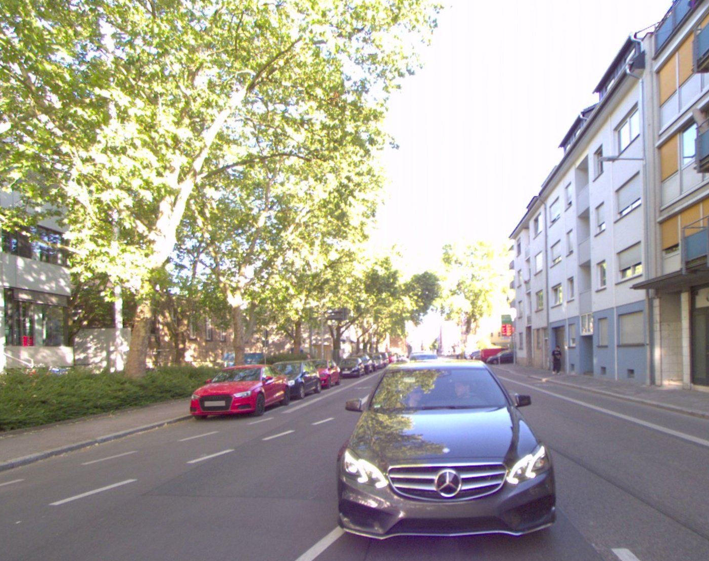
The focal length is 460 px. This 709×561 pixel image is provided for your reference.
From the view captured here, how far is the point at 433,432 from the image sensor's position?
402 cm

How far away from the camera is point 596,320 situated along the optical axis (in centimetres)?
2187

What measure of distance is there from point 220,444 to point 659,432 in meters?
8.84

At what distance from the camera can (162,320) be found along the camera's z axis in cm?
4506

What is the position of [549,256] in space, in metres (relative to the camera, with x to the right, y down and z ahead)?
(13.81, -1.65, 31.19)

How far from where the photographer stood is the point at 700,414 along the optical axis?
31.7 ft

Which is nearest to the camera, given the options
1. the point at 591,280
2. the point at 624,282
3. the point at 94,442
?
the point at 94,442

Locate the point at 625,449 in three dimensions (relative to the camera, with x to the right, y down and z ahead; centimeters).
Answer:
(451, 277, 673)

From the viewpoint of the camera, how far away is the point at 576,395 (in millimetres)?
15846

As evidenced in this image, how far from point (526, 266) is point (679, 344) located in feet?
79.6

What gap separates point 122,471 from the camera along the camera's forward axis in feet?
24.7

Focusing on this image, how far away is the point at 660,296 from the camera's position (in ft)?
51.2

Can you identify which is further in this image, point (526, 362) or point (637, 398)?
point (526, 362)

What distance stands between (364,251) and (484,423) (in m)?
28.4

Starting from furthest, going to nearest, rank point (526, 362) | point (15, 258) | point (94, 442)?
point (526, 362) → point (15, 258) → point (94, 442)

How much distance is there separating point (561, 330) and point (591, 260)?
24.6 feet

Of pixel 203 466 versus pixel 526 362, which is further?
pixel 526 362

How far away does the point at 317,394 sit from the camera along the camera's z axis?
19.7 metres

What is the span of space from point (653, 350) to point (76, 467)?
1777 centimetres

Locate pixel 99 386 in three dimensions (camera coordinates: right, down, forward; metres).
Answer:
(-7.45, 3.28, 14.64)

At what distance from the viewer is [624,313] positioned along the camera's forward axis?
730 inches

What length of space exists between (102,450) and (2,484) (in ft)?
8.05

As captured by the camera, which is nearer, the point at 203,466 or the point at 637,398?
the point at 203,466
